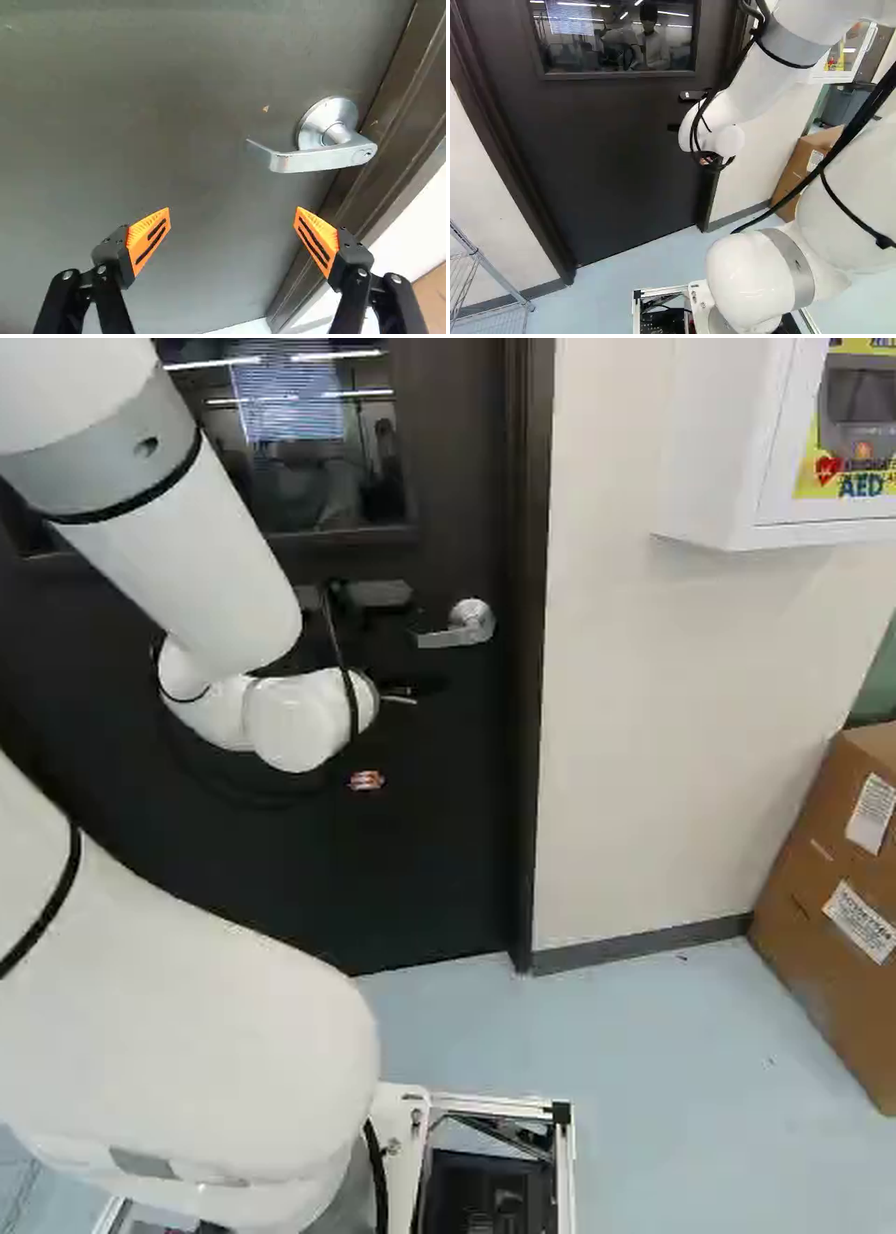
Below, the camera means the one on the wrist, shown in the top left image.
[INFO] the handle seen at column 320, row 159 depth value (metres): 0.172
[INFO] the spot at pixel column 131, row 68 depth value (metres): 0.151
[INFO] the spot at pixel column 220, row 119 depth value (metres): 0.195
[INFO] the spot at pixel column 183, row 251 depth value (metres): 0.333
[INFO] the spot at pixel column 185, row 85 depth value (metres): 0.168
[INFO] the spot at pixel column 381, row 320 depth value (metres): 0.095
